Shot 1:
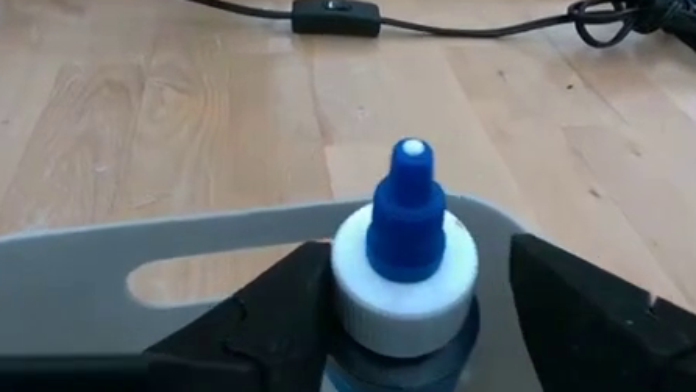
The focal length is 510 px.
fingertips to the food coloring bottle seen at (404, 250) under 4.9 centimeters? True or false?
True
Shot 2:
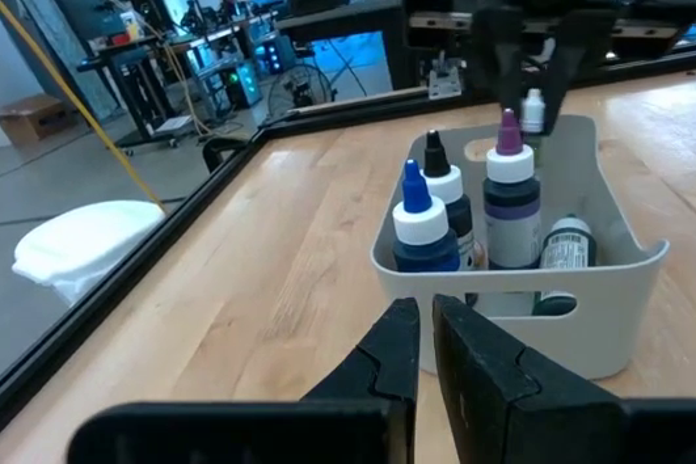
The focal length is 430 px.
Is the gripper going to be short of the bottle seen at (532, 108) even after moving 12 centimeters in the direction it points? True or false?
True
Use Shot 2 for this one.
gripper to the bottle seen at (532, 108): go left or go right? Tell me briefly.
My answer: right.
